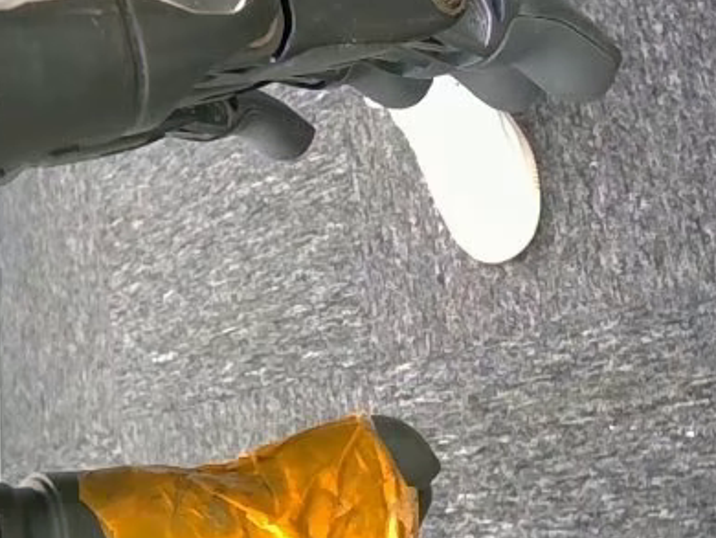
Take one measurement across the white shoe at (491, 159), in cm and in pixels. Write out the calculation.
Actual size ≈ 9.6 cm
Opposite edges: (430, 191), (527, 142)
Size in the image = √((527 − 430)² + (191 − 142)²) = 109 px
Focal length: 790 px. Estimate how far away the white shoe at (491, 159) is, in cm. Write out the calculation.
Distance from the camera = focal length × actual size ÷ size in the image = 790 × 9.6 ÷ 109 = 69.6 cm
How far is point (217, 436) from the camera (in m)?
0.931
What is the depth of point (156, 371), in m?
1.024
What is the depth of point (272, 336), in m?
0.870
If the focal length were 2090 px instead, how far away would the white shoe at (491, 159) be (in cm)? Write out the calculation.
Distance from the camera = focal length × actual size ÷ size in the image = 2090 × 9.6 ÷ 109 = 184.1 cm
